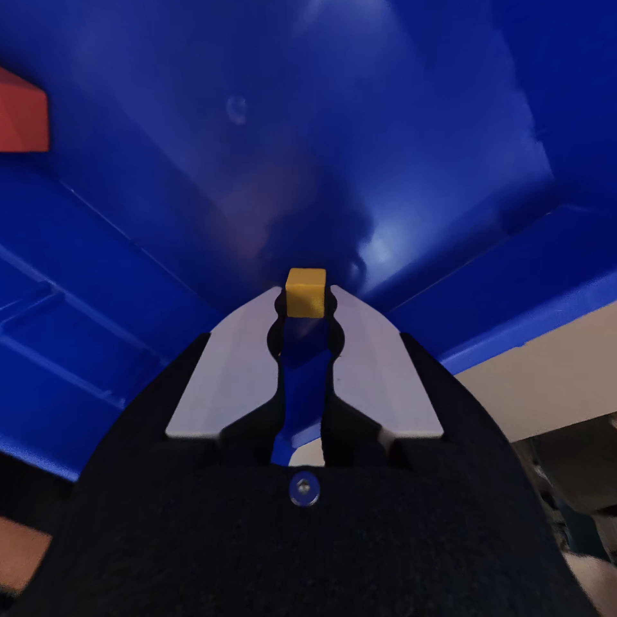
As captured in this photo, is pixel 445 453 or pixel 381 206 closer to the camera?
pixel 445 453

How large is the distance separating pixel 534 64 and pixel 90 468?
18.2 centimetres

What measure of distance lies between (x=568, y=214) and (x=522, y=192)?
0.87 inches

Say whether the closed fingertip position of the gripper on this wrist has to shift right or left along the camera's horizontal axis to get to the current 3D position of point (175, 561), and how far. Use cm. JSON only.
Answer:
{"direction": "left", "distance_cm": 2.0}

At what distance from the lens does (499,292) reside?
11.9 cm

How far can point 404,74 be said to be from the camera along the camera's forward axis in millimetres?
105

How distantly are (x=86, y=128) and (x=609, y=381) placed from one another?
351 mm

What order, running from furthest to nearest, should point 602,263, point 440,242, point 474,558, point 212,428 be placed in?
point 440,242 → point 602,263 → point 212,428 → point 474,558

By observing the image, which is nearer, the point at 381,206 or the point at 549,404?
the point at 381,206

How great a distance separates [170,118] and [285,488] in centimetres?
15.1

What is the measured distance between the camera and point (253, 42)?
4.06 inches

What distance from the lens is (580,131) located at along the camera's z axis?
96 millimetres

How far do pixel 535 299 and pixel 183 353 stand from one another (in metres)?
0.14

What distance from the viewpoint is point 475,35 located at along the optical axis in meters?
0.10

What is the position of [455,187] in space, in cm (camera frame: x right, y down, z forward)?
(7.1, -5.8, 12.5)

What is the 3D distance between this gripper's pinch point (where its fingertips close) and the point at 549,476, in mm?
403

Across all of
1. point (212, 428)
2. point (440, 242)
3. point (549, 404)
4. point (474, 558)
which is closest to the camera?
point (474, 558)

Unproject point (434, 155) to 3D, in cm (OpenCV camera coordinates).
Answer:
(5.8, -7.1, 11.9)

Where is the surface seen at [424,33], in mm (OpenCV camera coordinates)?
(44, -105, 99)

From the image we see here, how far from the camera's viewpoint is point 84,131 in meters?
0.12

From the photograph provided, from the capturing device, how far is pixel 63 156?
0.418 feet

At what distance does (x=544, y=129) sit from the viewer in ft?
0.35

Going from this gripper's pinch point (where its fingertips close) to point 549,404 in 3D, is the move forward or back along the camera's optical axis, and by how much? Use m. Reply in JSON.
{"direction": "forward", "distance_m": 0.056}

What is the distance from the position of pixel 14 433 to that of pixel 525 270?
0.20 meters

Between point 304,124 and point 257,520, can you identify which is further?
point 304,124

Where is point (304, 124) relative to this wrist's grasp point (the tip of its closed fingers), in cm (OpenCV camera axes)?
(-0.1, -7.3, -2.7)

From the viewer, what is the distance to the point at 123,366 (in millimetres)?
115
